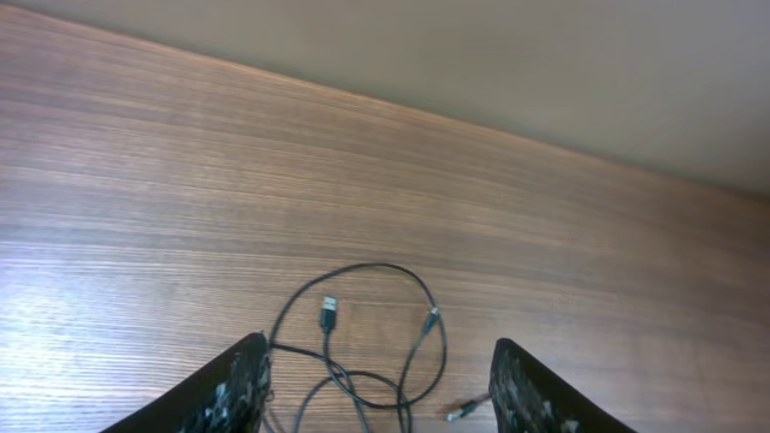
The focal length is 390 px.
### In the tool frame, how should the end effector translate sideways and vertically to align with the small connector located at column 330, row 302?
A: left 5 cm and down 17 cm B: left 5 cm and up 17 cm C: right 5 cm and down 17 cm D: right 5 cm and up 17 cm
A: left 5 cm and down 17 cm

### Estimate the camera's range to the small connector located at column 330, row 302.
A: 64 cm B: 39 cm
B: 39 cm

